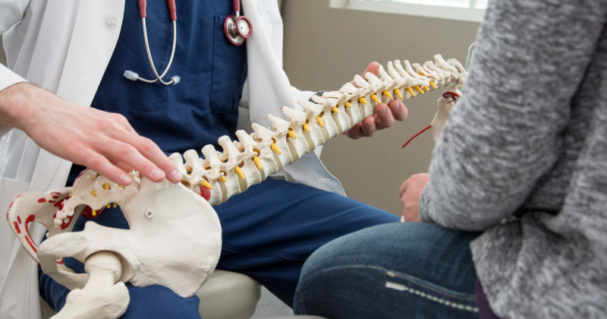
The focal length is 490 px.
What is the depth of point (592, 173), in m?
0.413
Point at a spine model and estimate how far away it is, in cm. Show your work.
Pixel: (308, 127)
Edge pixels: (185, 184), (454, 59)
Size in the image = sqrt((454 - 185)**2 + (184 - 59)**2) = 297 px
True size ~ 52.0 cm
Depth = focal length * true size / size in the image = 490 * 52.0 / 297 = 85.8 cm
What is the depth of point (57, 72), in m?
0.864
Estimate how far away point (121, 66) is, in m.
0.909
